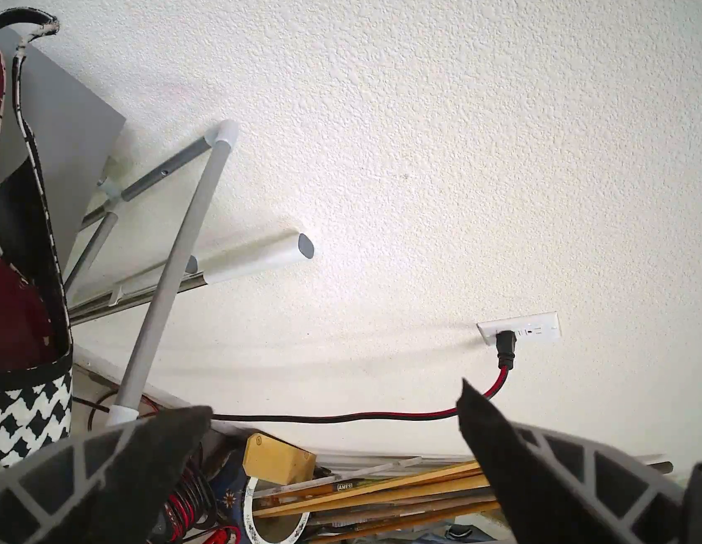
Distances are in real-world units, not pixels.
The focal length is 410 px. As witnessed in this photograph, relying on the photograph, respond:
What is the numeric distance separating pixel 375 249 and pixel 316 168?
13.0 cm

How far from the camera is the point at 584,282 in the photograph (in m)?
0.496

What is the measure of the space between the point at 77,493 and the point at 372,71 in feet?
1.121

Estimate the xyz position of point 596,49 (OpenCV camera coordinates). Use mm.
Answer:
(185, -169, 286)

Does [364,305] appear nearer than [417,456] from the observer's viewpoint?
Yes

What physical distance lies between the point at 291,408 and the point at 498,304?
0.688 m

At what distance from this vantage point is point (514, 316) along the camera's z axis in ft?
1.882

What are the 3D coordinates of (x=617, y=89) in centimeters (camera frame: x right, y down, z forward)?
(21.4, -14.9, 30.8)

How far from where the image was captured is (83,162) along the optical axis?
28.2 cm

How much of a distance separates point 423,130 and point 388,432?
3.094 feet

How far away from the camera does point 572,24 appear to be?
0.276 metres

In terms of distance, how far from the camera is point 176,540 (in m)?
0.998

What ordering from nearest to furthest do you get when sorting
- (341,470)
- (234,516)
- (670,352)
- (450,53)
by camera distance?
1. (450,53)
2. (670,352)
3. (234,516)
4. (341,470)

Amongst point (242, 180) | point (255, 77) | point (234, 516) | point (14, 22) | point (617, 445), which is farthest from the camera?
point (234, 516)

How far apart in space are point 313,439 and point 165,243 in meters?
0.976

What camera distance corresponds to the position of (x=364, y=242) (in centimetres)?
49.1

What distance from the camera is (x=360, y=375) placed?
0.804 meters

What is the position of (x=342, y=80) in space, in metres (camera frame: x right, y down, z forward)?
(-0.006, -0.160, 0.338)

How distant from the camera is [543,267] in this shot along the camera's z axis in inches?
19.08

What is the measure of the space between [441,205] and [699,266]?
331 mm

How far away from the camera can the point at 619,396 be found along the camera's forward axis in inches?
29.03

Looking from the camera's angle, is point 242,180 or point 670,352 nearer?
point 242,180

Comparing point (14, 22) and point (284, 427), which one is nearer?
point (14, 22)
